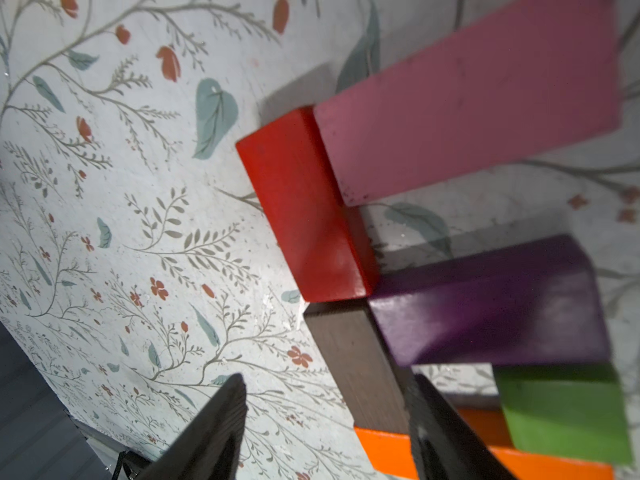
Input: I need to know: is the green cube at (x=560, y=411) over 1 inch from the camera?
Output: Yes.
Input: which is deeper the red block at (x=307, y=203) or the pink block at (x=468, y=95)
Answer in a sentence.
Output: That's the red block.
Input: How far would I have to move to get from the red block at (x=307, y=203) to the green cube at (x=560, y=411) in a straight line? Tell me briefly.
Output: Roughly 3.8 inches in a straight line.
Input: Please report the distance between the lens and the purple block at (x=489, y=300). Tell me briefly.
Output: Depth: 3.0 inches.
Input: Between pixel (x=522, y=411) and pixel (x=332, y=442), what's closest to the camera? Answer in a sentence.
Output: It's pixel (x=522, y=411).
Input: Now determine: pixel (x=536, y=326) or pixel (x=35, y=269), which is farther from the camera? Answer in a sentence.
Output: Pixel (x=35, y=269) is further.
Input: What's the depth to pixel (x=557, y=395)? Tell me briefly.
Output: About 3.0 inches from the camera.
